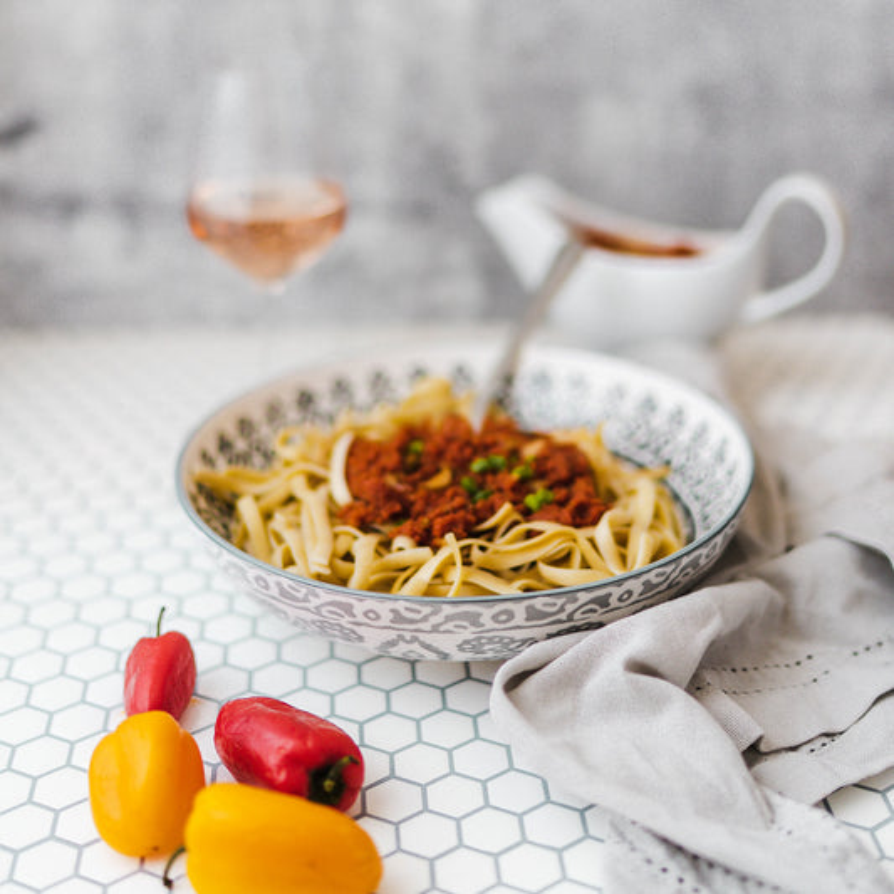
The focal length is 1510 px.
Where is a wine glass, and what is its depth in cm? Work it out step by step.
Position in the image: (262, 180)
Endpoints: (245, 69), (280, 292)
Apparent span = √((280 − 245)² + (292 − 69)²) = 226 px
True span ≈ 10.5 cm
Distance from the camera = focal length × true span ÷ apparent span = 1510 × 10.5 ÷ 226 = 70.2 cm
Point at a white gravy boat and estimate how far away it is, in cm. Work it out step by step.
Position in the image: (658, 260)
Endpoints: (504, 250), (836, 267)
Apparent span = √((836 − 504)² + (267 − 250)²) = 332 px
True span ≈ 17.0 cm
Distance from the camera = focal length × true span ÷ apparent span = 1510 × 17.0 ÷ 332 = 77.3 cm
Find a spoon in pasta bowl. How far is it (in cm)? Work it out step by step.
Position in the image: (525, 327)
Endpoints: (473, 426), (577, 237)
Apparent span = √((577 − 473)² + (426 − 237)²) = 216 px
True span ≈ 10.2 cm
Distance from the camera = focal length × true span ÷ apparent span = 1510 × 10.2 ÷ 216 = 71.3 cm
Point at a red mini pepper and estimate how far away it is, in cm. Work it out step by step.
Position in the image: (289, 750)
Endpoints: (217, 720), (361, 782)
Apparent span = √((361 − 217)² + (782 − 720)²) = 157 px
True span ≈ 5.1 cm
Distance from the camera = focal length × true span ÷ apparent span = 1510 × 5.1 ÷ 157 = 49.1 cm
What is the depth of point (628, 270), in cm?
76.0
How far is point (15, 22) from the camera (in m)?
0.80
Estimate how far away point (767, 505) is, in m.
0.62
